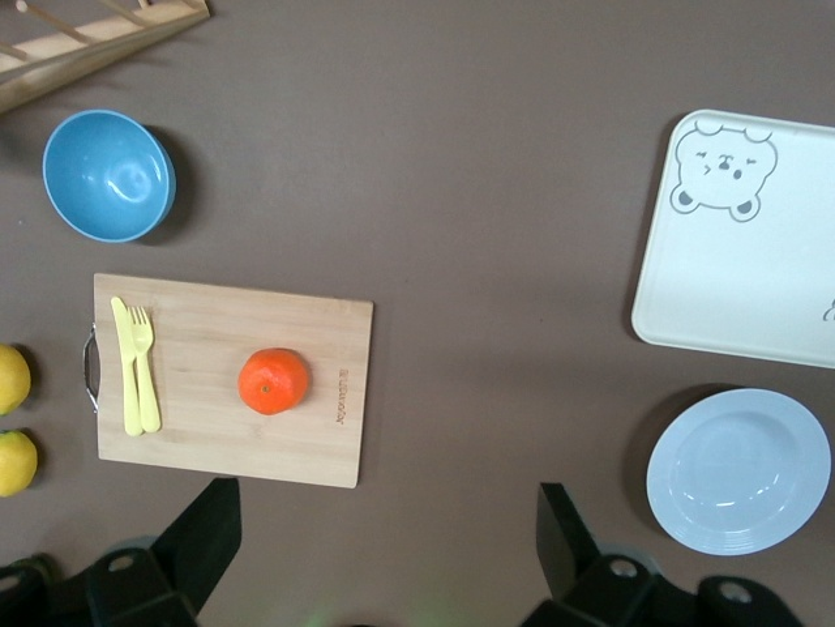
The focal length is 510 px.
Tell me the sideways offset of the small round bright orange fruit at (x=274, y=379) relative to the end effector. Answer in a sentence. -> Compared with the fingertips, the small round bright orange fruit at (x=274, y=379) sits off to the side by 150 millimeters left.
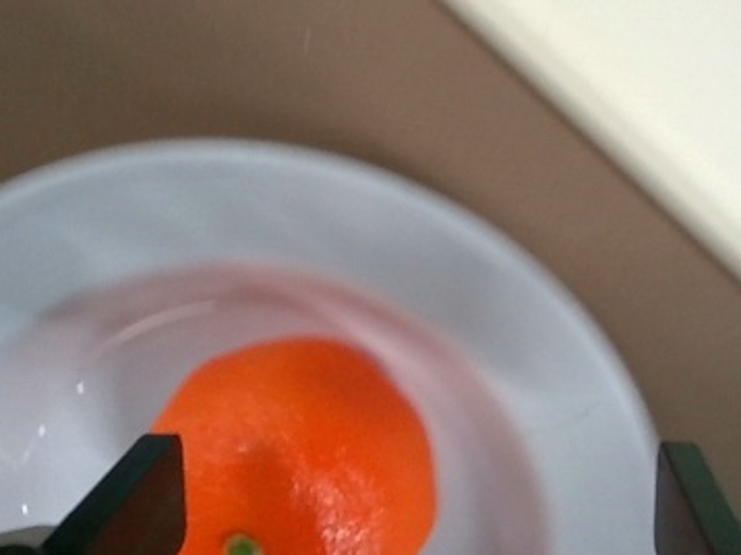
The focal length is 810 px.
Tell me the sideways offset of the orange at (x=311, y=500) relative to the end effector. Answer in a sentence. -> Compared with the fingertips, the orange at (x=311, y=500) sits off to the side by 24 millimeters left.
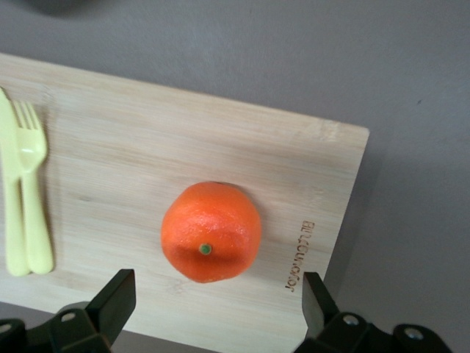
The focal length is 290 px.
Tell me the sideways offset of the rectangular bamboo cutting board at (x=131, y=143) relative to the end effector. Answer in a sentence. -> Compared with the fingertips, the rectangular bamboo cutting board at (x=131, y=143) sits off to the side by 78 millimeters left.
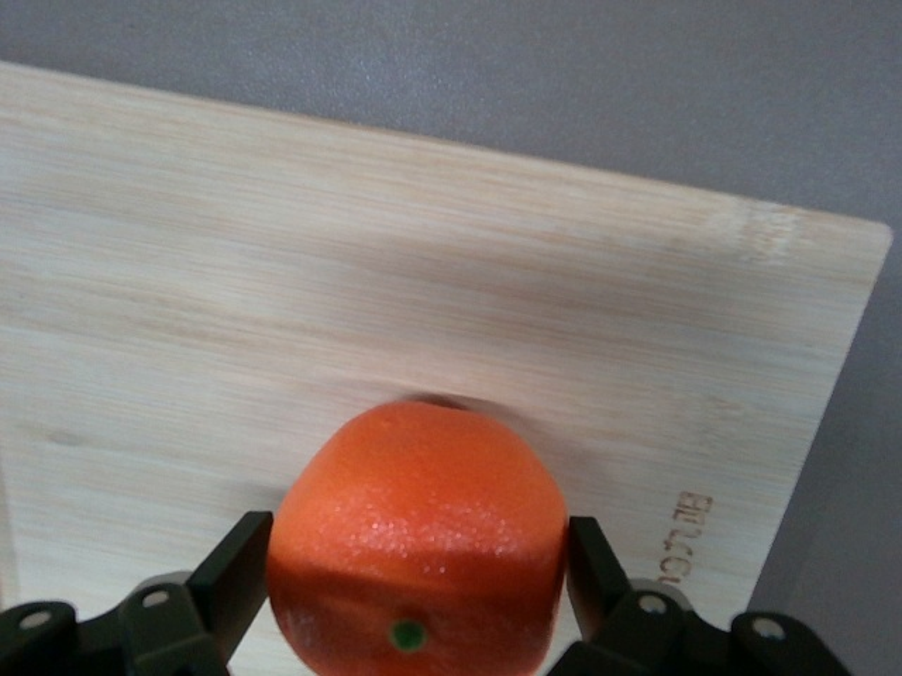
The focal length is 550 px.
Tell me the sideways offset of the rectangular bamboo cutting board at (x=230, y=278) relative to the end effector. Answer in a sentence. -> Compared with the fingertips, the rectangular bamboo cutting board at (x=230, y=278) sits off to the side by 54 millimeters left.
